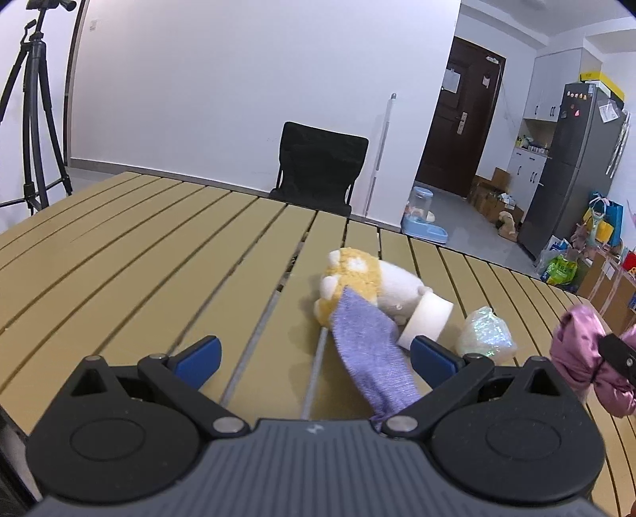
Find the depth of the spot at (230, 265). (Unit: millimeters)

approximately 350 millimeters

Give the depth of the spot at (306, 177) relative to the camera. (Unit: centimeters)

approximately 123 centimeters

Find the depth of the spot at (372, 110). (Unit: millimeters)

approximately 1475 millimeters

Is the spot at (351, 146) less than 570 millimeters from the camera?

no

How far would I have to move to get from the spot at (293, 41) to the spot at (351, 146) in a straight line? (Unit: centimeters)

approximately 84 centimeters

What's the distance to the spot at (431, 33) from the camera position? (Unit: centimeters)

approximately 118 centimeters

